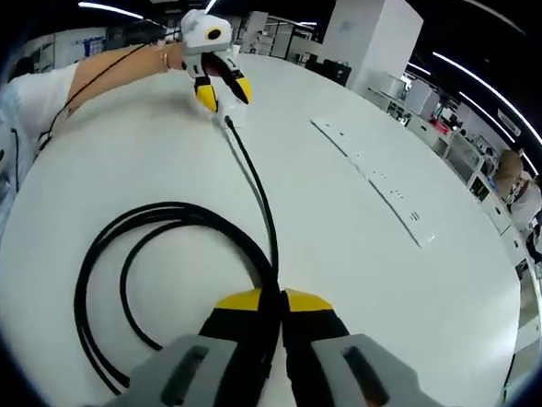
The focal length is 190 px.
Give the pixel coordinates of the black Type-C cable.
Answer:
(259, 191)

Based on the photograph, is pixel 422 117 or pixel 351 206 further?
pixel 422 117

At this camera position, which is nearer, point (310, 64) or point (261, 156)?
point (261, 156)

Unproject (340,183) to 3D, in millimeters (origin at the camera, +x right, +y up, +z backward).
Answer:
(87, 25, -232)

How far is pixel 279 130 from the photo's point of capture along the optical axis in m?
0.296

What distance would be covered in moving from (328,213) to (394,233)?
0.090m

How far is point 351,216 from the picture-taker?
195 millimetres

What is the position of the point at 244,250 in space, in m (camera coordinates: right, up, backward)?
(-0.020, -0.034, -0.140)

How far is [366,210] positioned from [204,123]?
0.841 ft

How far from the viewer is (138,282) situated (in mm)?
105

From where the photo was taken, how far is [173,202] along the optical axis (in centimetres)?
15.0

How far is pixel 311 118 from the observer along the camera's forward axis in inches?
14.74

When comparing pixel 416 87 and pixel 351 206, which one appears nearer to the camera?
pixel 351 206

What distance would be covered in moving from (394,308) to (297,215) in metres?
0.129

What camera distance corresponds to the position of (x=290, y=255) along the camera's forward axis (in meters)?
0.150

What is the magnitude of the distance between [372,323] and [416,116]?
2.384 meters

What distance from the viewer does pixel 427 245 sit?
0.629ft

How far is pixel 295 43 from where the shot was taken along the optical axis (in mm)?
4803
